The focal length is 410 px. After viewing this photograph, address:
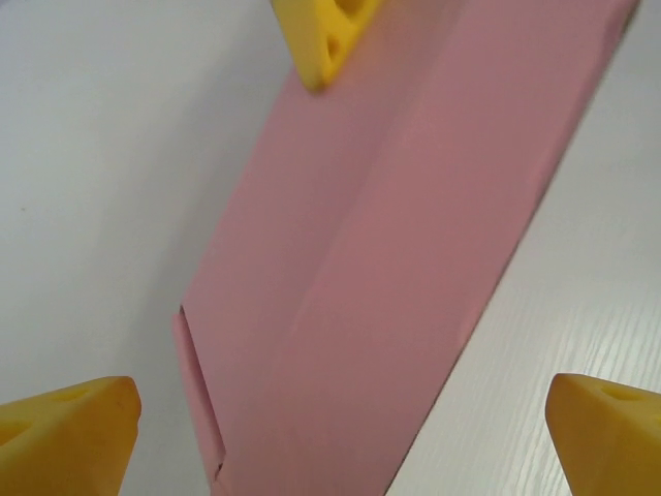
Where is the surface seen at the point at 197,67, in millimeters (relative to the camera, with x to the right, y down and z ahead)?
(-122, -170, 380)

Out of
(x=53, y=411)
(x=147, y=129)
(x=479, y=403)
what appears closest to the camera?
(x=53, y=411)

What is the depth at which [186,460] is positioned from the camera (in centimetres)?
24.6

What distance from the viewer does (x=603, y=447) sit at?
75 mm

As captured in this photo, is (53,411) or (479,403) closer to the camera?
(53,411)

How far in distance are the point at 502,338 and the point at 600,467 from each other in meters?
0.202

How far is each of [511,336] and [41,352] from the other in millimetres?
320

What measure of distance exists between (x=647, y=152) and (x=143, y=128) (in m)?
0.419

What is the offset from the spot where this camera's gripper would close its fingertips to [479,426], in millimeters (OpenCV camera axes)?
(91, 74, 153)

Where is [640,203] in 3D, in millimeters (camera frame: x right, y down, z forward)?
(235, -34, 301)

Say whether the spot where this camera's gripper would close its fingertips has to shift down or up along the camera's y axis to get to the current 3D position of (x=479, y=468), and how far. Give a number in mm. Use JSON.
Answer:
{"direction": "down", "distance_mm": 95}

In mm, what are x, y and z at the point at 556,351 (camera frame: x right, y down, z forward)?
(149, 67, 261)

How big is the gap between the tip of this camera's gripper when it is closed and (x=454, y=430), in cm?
18.7

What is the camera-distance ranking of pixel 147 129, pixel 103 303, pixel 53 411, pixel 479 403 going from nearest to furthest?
pixel 53 411 → pixel 479 403 → pixel 103 303 → pixel 147 129

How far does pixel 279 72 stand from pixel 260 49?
0.038 meters

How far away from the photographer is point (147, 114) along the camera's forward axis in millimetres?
360

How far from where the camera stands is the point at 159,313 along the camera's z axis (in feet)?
0.934

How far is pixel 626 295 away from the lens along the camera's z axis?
273 millimetres

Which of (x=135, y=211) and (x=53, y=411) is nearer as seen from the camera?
(x=53, y=411)

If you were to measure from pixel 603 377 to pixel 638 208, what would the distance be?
0.439ft

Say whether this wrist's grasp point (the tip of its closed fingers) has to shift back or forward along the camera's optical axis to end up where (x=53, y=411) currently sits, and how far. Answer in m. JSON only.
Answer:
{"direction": "back", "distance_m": 0.019}

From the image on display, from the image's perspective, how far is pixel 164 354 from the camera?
27.3cm

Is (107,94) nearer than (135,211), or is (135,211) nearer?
(135,211)

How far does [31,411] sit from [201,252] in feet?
0.764

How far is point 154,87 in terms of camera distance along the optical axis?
37.3 centimetres

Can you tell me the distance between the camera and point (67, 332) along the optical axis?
28.2 cm

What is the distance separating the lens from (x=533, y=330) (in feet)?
0.878
